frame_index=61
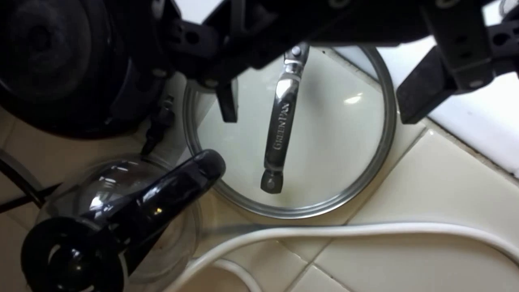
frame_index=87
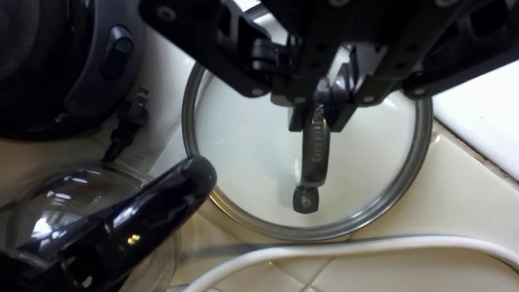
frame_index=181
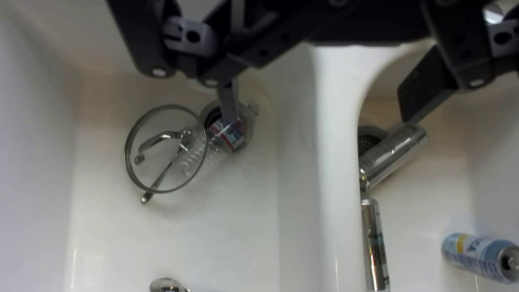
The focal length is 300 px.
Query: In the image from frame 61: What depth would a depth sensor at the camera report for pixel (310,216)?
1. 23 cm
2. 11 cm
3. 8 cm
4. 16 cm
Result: 1
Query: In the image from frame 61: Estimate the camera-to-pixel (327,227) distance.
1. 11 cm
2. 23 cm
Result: 2
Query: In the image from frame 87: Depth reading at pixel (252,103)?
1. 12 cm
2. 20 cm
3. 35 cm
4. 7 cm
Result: 2
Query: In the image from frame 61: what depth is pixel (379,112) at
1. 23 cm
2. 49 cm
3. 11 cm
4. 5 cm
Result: 1
